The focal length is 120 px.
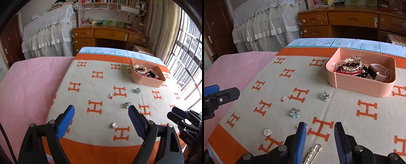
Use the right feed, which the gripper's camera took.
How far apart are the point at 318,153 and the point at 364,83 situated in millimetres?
174

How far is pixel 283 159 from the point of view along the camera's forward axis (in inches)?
2.58

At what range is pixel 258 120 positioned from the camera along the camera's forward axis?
0.28 meters

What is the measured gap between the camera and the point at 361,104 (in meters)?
0.24

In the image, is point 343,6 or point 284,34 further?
point 284,34

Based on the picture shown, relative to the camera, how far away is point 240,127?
0.906 ft

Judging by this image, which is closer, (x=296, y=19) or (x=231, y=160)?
(x=231, y=160)

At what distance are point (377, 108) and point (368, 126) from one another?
0.161 ft

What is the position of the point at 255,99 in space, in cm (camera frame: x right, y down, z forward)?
(-15.2, 5.1, 34.3)

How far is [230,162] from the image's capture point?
200mm

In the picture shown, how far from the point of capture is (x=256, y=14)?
56.82 inches

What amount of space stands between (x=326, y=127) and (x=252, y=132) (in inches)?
7.07

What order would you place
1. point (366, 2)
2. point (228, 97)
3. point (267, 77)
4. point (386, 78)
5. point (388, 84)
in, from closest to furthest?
1. point (228, 97)
2. point (388, 84)
3. point (386, 78)
4. point (267, 77)
5. point (366, 2)

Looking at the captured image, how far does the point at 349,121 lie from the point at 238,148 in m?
0.27

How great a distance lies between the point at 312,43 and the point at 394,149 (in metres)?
0.52

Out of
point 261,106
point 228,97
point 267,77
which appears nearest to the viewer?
point 228,97

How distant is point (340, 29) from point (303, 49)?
3.175ft

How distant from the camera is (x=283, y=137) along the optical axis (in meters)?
0.23

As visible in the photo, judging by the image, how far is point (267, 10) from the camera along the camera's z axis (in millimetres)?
1320

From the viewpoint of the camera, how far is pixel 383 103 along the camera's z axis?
0.22 metres

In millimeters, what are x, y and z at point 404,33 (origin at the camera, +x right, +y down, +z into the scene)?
(855, -469, 729)

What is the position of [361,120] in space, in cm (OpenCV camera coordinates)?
(11.2, 7.6, 21.1)

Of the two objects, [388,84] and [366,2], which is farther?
[366,2]
